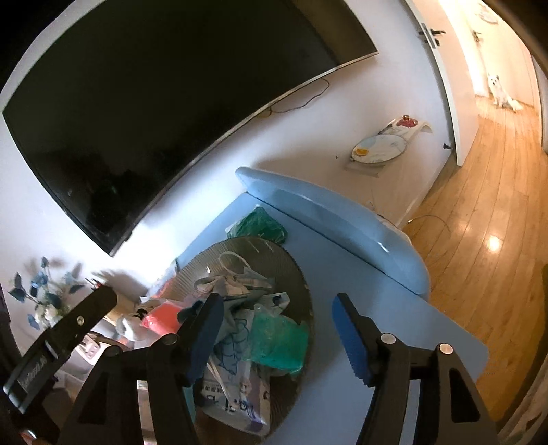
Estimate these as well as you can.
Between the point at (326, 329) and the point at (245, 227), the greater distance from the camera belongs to the point at (245, 227).
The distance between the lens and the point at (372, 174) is 23.8 inches.
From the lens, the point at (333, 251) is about 10.9 inches away.
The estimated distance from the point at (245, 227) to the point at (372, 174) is 18.0 inches.
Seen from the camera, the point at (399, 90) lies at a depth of 25.6 inches.
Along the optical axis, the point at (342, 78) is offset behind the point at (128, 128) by 9.5 inches.
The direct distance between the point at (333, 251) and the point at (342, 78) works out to 24.5 inches.
